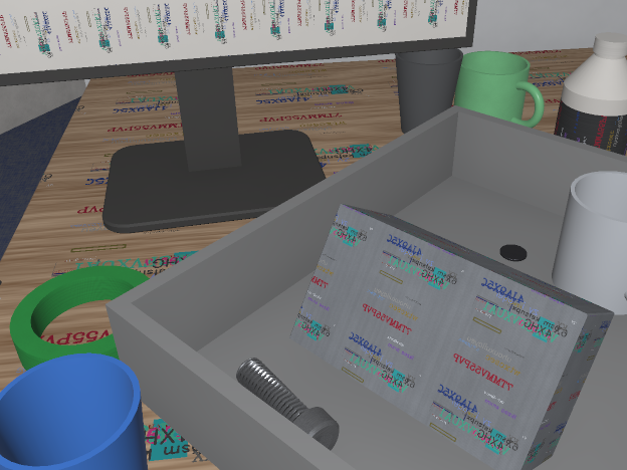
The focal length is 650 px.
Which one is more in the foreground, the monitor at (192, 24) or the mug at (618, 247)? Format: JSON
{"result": "mug"}
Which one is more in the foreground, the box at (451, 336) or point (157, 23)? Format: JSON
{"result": "box at (451, 336)"}
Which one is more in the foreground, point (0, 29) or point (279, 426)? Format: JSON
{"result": "point (279, 426)"}
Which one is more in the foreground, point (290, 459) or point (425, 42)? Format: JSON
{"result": "point (290, 459)"}
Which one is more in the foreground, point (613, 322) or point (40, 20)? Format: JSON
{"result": "point (613, 322)"}
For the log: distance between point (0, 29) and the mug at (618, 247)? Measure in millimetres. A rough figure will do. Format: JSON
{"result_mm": 530}
